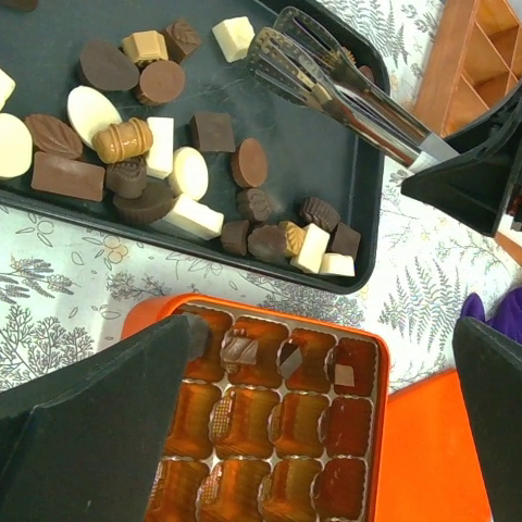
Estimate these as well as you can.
Prompt: Now find how far the dark chocolate at [71, 178] is from the orange lid at [430, 479].
A. 404 millimetres
B. 267 millimetres
Response: A

Prompt: Judging by the image, how wide do you think the dark chocolate at [71, 178] is?
A. 10 millimetres
B. 20 millimetres
C. 40 millimetres
Response: B

Prompt: Guess how far the orange lid at [430, 479] is from the lens.
A. 455 millimetres
B. 924 millimetres
Response: A

